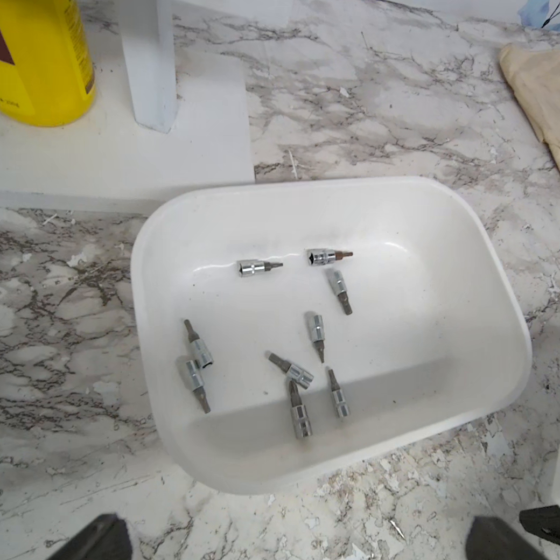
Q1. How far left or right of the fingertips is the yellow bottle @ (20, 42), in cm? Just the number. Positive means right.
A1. -15.2

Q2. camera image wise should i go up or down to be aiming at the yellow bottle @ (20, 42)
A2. up

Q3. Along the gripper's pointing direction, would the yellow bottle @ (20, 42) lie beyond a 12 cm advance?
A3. yes

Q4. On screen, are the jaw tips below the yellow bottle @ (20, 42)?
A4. yes

